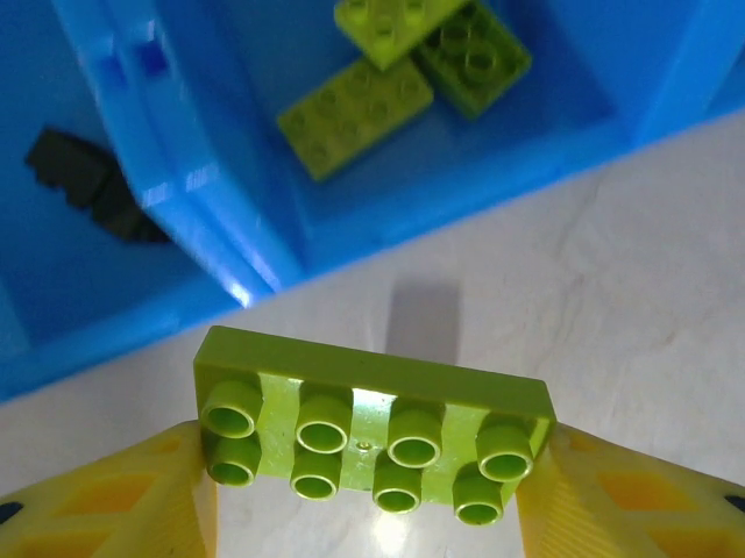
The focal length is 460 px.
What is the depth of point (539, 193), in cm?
22.2
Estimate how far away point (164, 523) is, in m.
0.065
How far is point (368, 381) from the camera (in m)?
0.079
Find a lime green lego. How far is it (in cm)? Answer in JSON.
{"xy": [363, 104], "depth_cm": 19.7}
